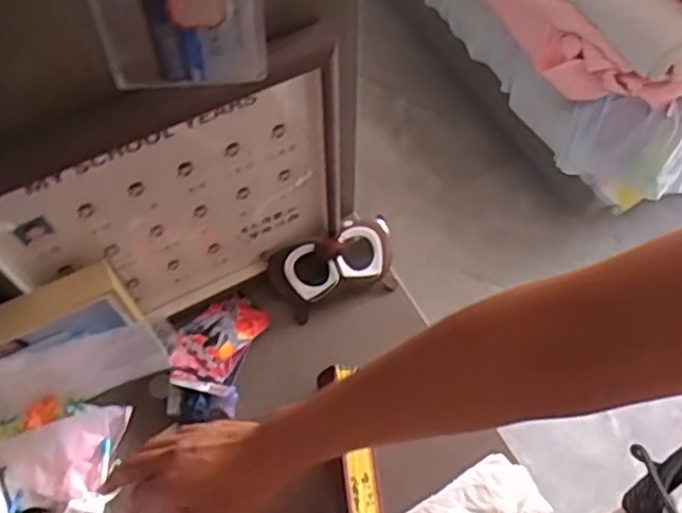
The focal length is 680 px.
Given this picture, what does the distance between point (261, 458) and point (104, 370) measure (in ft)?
0.72

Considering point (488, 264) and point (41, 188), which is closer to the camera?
point (41, 188)

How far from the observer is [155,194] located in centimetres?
53.6

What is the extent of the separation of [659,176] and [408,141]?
2.053ft

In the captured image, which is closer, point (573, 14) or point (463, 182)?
point (573, 14)

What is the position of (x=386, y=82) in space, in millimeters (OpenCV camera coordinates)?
(105, -407, 1580)

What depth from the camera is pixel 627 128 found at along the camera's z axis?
109.3 cm

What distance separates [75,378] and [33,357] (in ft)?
0.17

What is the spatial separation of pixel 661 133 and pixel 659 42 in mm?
139

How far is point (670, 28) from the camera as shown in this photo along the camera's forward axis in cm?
101.9

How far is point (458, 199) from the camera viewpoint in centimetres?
143.7

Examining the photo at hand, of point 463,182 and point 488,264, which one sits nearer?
point 488,264

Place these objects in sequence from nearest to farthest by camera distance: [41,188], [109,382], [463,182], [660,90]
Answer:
1. [41,188]
2. [109,382]
3. [660,90]
4. [463,182]

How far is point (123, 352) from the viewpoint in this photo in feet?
1.98

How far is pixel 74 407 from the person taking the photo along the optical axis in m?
0.62

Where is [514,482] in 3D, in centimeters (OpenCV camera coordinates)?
(14.6, 19.0, 57.0)

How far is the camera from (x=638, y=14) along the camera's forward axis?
1.06 m

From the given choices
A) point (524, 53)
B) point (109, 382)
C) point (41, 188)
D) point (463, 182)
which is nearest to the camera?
point (41, 188)

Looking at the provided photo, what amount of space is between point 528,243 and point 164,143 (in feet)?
3.45

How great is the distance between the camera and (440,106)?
1.52 m

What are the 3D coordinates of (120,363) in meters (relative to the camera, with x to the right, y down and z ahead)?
(-0.199, 0.096, 0.611)

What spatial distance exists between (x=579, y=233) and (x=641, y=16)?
0.47m

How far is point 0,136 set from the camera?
0.43m
